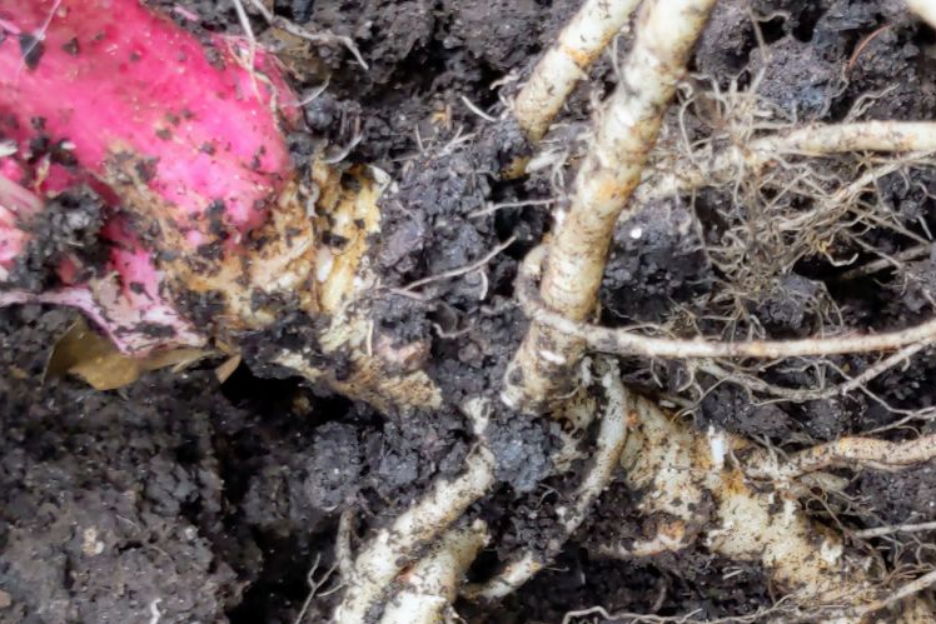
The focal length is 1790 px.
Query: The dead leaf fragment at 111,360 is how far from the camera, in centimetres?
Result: Approximately 19.1 cm.
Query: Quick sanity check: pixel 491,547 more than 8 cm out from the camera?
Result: Yes
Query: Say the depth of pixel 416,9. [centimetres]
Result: The camera is 19.0 cm from pixel 416,9.
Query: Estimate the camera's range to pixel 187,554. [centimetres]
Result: Around 19.1 cm.
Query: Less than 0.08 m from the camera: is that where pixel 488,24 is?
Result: No
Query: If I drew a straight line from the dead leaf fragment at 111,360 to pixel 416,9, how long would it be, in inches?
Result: Estimated: 2.0 in.
